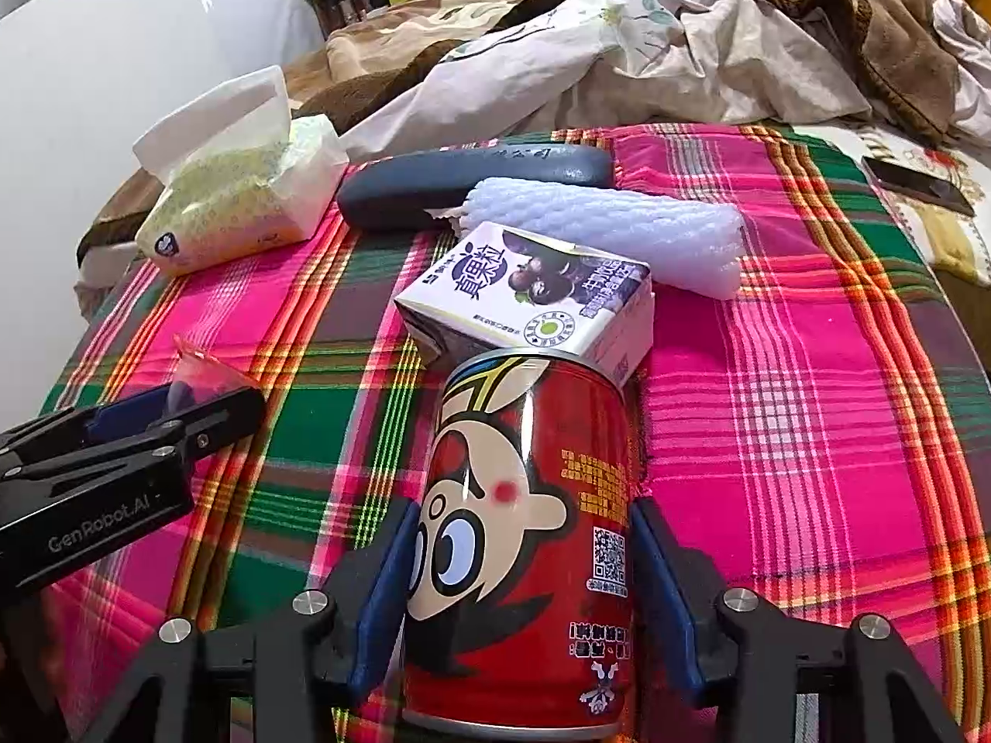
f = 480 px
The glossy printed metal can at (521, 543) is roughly 4.5 cm across.
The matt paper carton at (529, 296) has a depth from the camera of 14.0 cm.
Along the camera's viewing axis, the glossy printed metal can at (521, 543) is 8.8 cm out.
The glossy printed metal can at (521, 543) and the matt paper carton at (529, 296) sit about 7.8 cm from each other.
